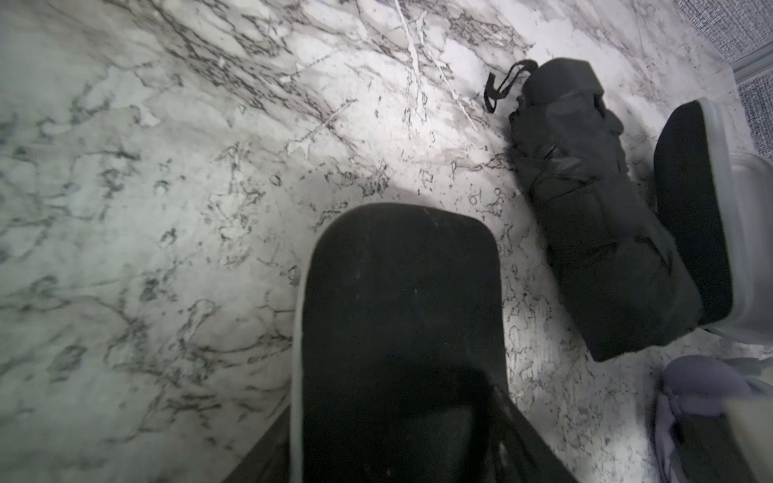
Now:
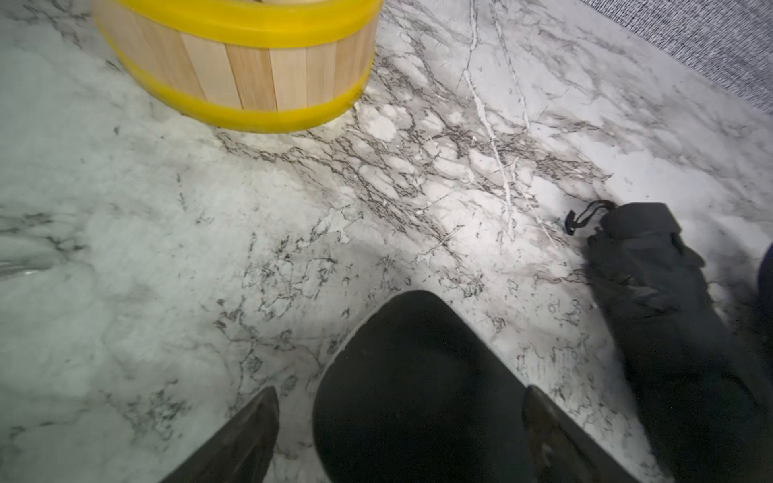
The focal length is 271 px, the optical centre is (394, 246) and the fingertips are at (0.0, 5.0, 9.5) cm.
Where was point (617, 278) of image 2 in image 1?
[540, 153]
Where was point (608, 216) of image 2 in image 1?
[530, 80]
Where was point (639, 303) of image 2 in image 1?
[562, 177]
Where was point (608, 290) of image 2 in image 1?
[532, 169]
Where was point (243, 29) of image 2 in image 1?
out of view
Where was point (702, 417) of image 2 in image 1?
[616, 285]
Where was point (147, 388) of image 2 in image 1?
out of view
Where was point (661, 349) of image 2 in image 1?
[585, 223]
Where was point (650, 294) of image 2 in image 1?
[574, 164]
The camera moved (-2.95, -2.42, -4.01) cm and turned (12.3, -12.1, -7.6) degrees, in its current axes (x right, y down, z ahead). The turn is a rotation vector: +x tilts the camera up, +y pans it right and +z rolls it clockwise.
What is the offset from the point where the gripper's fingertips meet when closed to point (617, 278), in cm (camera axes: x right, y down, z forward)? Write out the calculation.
In image 1: (540, 153)
Lens distortion: small, but non-square pixels can throw off triangulation
Estimated depth ≈ 17.6 cm
Right of the camera = (x - centre x) × depth / focal length = (617 - 394) × 17.6 / 271 = 14.5 cm
Down from the camera = (y - centre y) × depth / focal length = (278 - 246) × 17.6 / 271 = 2.1 cm
From the fingertips = (right, down, depth) - fingertips = (14.5, 2.1, 17.6) - (0.0, 5.0, 9.5) = (14.5, -2.9, 8.1) cm
If I closed now, would that point be between the fingertips? no
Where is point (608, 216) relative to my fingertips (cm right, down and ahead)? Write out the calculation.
In image 1: (530, 80)
Lens distortion: small, but non-square pixels can throw off triangulation
Estimated depth ≈ 19.1 cm
Right of the camera = (x - centre x) × depth / focal length = (608 - 394) × 19.1 / 271 = 15.1 cm
Down from the camera = (y - centre y) × depth / focal length = (216 - 246) × 19.1 / 271 = -2.1 cm
From the fingertips = (right, down, depth) - fingertips = (15.1, -2.1, 19.1) - (0.0, 5.0, 9.5) = (15.1, -7.1, 9.6) cm
If I closed now, would that point be between the fingertips? no
